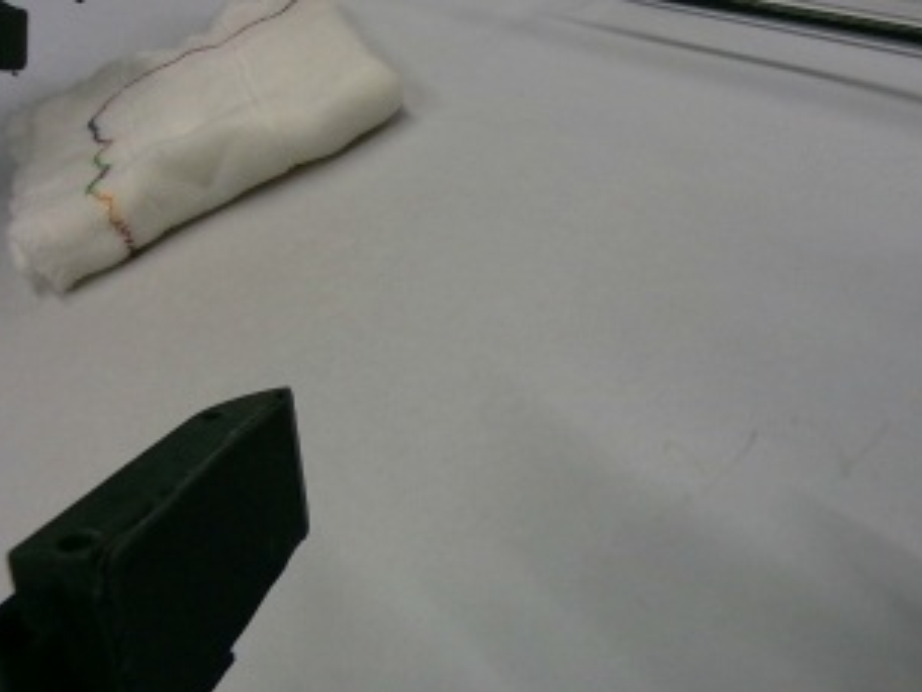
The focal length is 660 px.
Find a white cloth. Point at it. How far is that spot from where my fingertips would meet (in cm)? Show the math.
Where the fingertips would meet: pixel (611, 414), depth ≈ 11.2 cm
White cloth: pixel (201, 116), depth ≈ 23.5 cm
Forward = object depth - fingertip depth = 23.5 - 11.2 = 12.3 cm
Right of the fingertips ≈ -13.7 cm
Down from the fingertips ≈ -9.8 cm
Distance = sqrt(forward^2 + right^2 + down^2) = sqrt(12.3^2 + (-13.7)^2 + (-9.8)^2) = 20.9 cm
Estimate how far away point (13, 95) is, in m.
0.330
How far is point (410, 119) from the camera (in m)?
0.239
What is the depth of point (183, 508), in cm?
6.5
